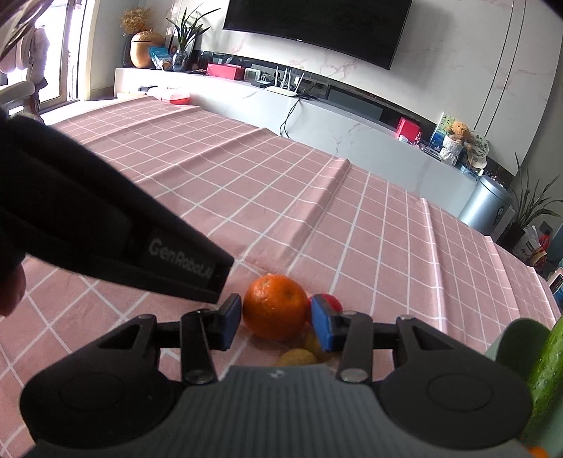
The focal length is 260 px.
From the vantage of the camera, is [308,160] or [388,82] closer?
[308,160]

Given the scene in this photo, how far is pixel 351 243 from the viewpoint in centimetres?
27.6

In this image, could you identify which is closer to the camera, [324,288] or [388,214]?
[324,288]

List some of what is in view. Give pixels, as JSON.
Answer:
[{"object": "red tomato", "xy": [336, 302]}]

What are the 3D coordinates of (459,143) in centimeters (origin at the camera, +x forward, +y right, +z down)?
(130.9, 115.8, -60.0)

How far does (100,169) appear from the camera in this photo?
34mm

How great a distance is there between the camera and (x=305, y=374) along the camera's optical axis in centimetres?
5.7

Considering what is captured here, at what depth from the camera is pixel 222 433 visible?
0.038m

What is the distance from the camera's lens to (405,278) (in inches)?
10.00

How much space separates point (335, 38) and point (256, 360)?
178.7 centimetres

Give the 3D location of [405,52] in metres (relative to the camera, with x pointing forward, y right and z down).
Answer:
(1.229, 0.822, -1.187)

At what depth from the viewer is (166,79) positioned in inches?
65.24

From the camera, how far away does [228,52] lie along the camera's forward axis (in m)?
1.654

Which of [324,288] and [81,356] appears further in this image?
[324,288]

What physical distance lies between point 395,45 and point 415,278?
162.1 centimetres

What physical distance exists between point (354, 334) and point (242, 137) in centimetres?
42.1

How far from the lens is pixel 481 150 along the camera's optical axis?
1305 millimetres

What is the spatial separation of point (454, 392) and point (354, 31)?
1813 millimetres
